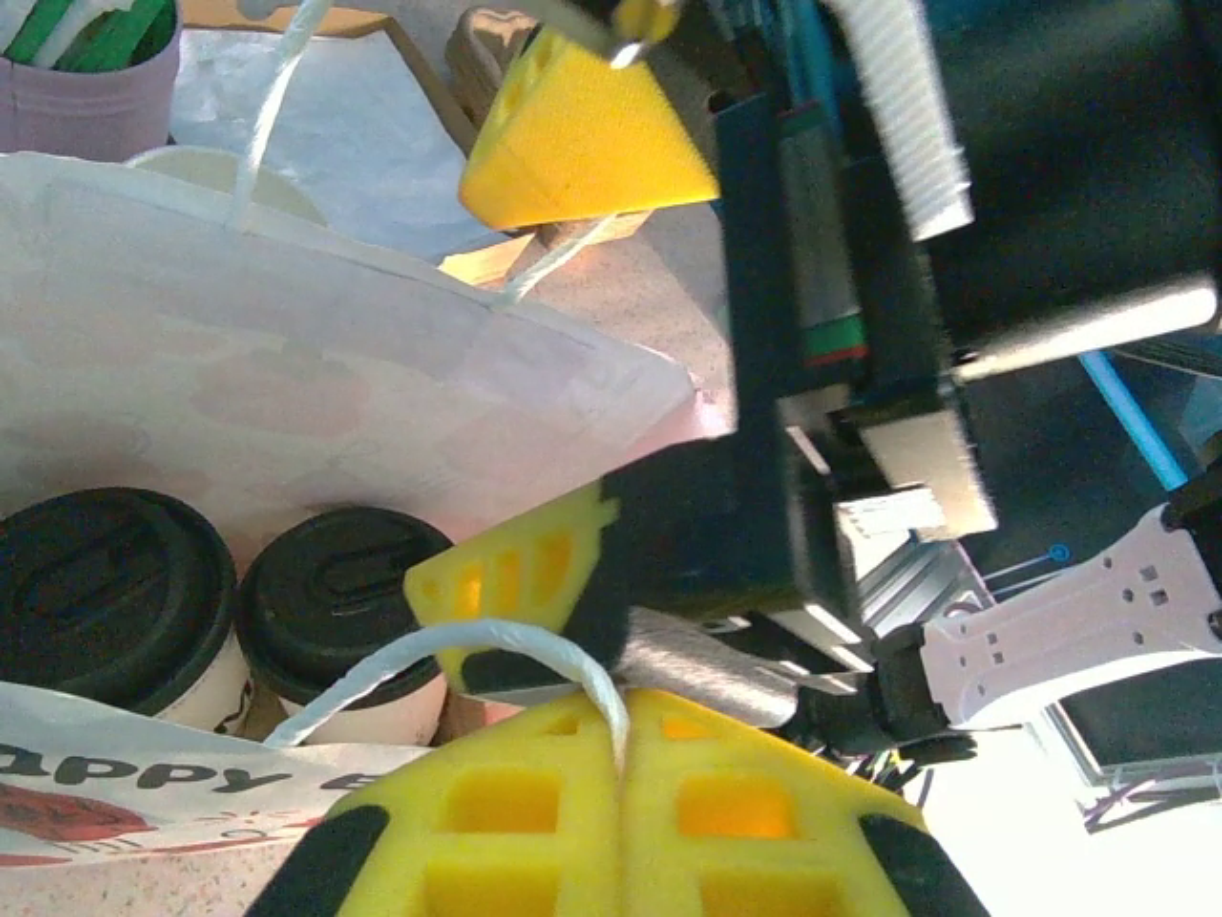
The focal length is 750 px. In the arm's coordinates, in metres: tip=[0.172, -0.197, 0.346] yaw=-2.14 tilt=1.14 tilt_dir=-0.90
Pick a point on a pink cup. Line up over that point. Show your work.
Pink cup: pixel (86, 115)
Spot straight below the gripper: (198, 862)
Error right in the image ≈ -0.138 m
Error up in the image ≈ 0.263 m
Image right, in the arm's axes = (cos(yaw), sin(yaw)) = (cos(-2.14), sin(-2.14)) = (-0.539, -0.842)
Image up, in the arm's axes = (-sin(yaw), cos(yaw)) = (0.842, -0.539)
Move = error right · image right + error up · image up = -0.138 · (-0.539, -0.842) + 0.263 · (0.842, -0.539) = (0.296, -0.026) m
Goal = tip + move = (0.172, -0.197) + (0.296, -0.026) = (0.468, -0.223) m
Distance to move = √(0.296² + (-0.026)²) = 0.297 m
Lined up already (within 0.02 m)? 0.297 ≥ 0.02, so no
